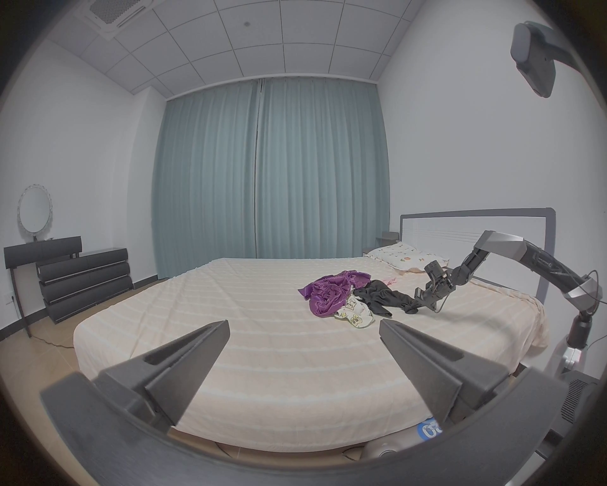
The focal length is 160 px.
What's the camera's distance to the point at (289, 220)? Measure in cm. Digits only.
193.9
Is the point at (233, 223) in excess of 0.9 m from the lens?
yep
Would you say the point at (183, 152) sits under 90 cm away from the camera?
nope
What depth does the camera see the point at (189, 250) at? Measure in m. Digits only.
1.959
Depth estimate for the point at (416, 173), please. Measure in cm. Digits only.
136.1
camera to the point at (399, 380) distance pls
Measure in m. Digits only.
0.273
